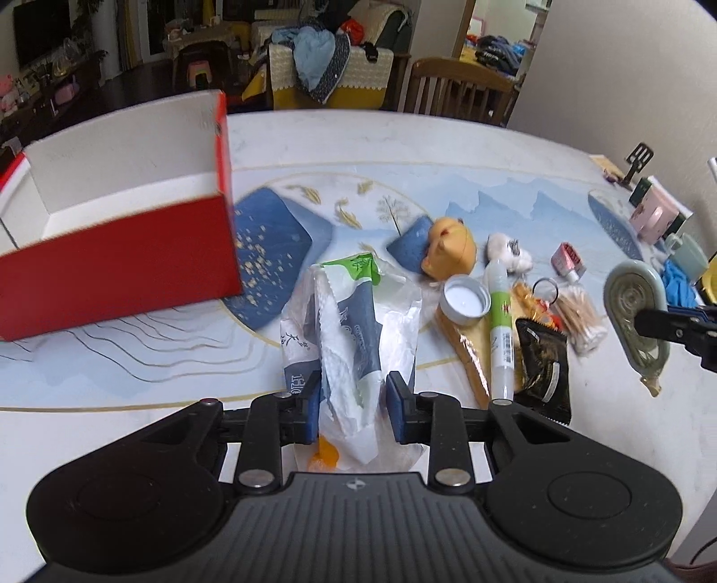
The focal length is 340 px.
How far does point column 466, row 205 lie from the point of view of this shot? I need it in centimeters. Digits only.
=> 40.6
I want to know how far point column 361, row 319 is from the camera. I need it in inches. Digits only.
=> 5.3
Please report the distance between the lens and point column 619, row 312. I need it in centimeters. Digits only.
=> 17.3
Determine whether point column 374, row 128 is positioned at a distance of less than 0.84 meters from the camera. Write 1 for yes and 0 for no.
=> 1
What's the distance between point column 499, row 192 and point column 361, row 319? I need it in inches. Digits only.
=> 16.0
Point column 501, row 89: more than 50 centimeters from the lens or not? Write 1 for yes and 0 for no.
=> 1
